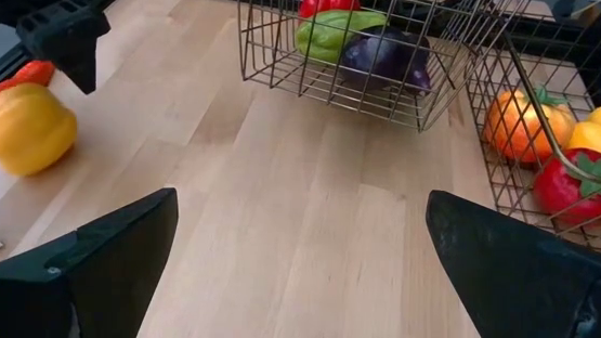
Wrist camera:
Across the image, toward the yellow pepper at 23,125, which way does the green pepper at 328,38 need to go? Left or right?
left
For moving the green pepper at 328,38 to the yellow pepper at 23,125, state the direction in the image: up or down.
down
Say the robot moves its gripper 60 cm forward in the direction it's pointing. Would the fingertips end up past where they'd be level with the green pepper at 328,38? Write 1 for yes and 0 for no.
1
